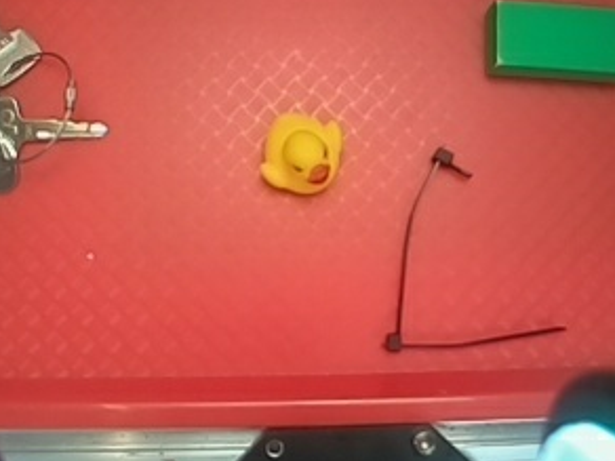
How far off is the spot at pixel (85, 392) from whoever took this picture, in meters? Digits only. 0.278
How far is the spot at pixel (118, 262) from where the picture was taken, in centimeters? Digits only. 28.9
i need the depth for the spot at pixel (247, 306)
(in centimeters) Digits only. 28.9
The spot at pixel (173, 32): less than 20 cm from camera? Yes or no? No.
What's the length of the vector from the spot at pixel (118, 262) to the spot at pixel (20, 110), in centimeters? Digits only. 7.8
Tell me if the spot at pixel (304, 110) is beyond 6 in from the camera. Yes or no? Yes.
